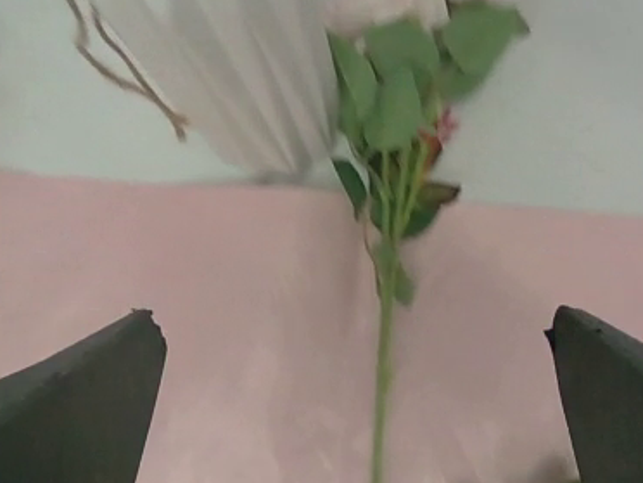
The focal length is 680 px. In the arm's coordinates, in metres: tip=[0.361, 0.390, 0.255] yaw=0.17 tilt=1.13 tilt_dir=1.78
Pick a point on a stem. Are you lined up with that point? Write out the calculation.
Stem: at (379, 407)
Where the gripper would land if it went straight down: (392, 374)
Error right in the picture: about -0.007 m
Error up in the picture: about -0.018 m
Picture right, in the arm's axes = (cos(yaw), sin(yaw)) = (cos(0.17), sin(0.17)) = (0.986, 0.169)
Picture up, in the arm's axes = (-sin(yaw), cos(yaw)) = (-0.169, 0.986)
Move = error right * picture right + error up * picture up = -0.007 * (0.986, 0.169) + (-0.018) * (-0.169, 0.986) = (-0.004, -0.019) m
New position = tip + move = (0.361, 0.390) + (-0.004, -0.019) = (0.357, 0.371) m
Length of the move = sqrt((-0.004)^2 + (-0.019)^2) = 0.019 m
Lined up (within 0.02 m)? 0.019 < 0.02, so yes
